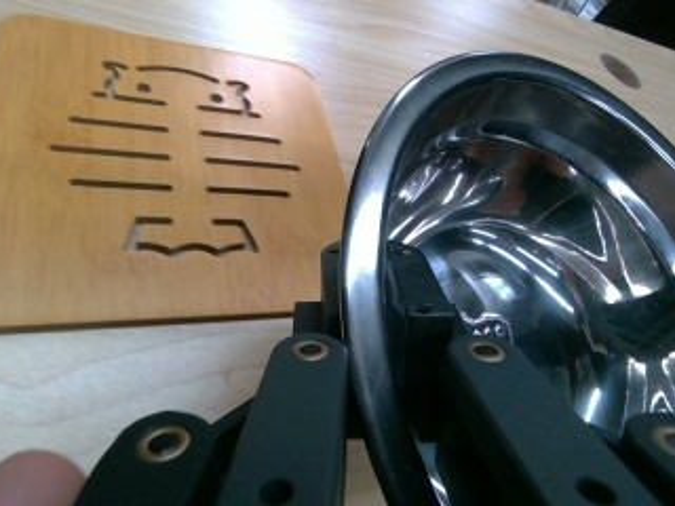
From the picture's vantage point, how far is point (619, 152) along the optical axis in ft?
0.556

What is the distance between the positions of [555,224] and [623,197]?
0.026 metres

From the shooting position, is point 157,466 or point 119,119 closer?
point 157,466

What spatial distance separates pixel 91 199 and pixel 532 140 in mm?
160

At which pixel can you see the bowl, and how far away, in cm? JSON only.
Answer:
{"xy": [555, 264], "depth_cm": 17.8}

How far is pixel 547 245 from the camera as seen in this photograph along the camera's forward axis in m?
0.179

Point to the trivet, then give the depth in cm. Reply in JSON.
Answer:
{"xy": [136, 167], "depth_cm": 17.2}

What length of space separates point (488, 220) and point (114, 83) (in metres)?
0.163

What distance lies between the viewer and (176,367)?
0.474 ft

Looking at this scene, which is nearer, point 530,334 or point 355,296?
point 355,296

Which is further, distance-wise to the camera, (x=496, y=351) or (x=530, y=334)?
(x=530, y=334)

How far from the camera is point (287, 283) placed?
0.173 m

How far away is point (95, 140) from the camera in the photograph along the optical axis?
0.172m

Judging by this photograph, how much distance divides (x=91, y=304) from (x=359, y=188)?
0.331 ft

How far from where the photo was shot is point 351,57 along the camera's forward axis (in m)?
0.276

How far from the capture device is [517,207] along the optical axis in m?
0.177

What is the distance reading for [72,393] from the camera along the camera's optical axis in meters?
0.130

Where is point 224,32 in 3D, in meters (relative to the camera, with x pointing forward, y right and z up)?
(0.241, -0.060, 0.117)

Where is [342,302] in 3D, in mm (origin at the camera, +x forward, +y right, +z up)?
(79, 1, -9)
